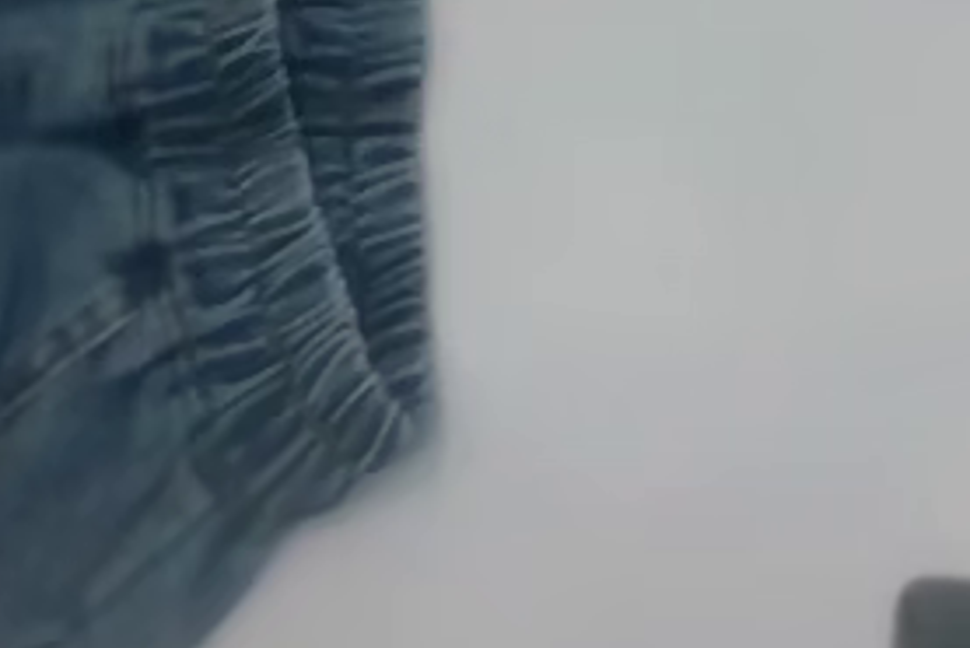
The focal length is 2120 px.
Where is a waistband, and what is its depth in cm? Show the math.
Location: (313, 141)
Opposite edges: (131, 101), (418, 101)
Size in pixels = 418 - 131 = 287 px
Actual size ~ 7.2 cm
Distance = focal length * actual size / size in pixels = 2120 * 7.2 / 287 = 53.2 cm
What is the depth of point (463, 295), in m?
0.50
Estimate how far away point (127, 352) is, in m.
0.49
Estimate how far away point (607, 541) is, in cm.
45.8
